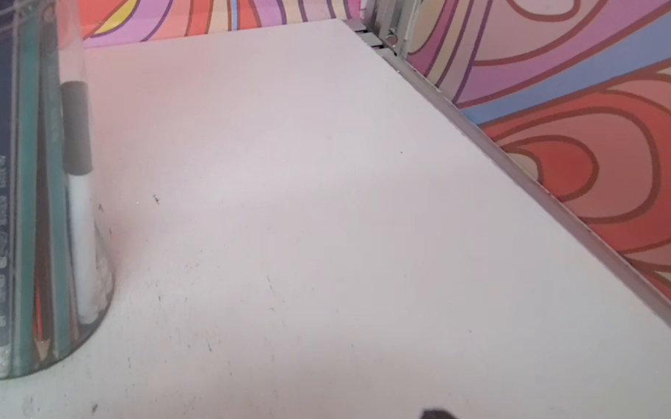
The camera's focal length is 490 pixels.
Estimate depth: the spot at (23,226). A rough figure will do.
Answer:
6 in.
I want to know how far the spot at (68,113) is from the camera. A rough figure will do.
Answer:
6 in.
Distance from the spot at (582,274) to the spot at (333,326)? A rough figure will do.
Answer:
5 in.
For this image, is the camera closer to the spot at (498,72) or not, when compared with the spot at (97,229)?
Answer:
Nope.
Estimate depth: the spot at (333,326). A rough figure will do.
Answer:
9 in.
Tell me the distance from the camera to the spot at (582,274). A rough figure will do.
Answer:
11 in.
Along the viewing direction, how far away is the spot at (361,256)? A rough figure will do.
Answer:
10 in.
